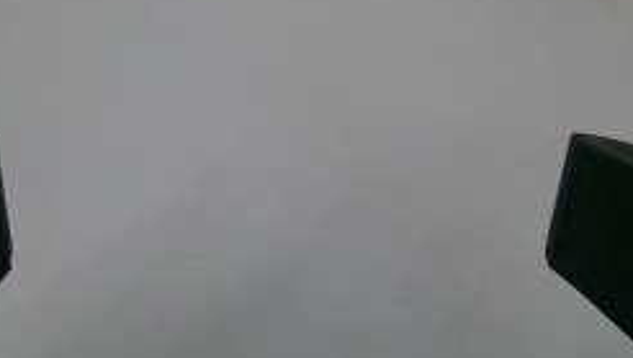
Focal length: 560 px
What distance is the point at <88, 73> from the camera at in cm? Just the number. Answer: 21.7
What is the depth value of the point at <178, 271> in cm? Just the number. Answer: 16.8
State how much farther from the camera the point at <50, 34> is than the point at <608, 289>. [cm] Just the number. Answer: 13.9
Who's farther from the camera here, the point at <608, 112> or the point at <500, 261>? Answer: point at <608, 112>
